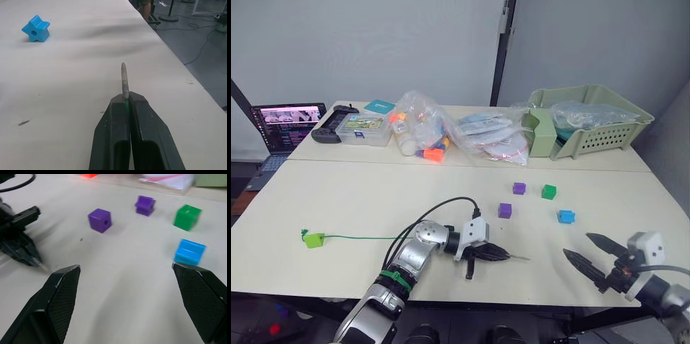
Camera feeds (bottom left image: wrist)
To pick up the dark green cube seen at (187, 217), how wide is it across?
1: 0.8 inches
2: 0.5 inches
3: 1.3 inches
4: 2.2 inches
3
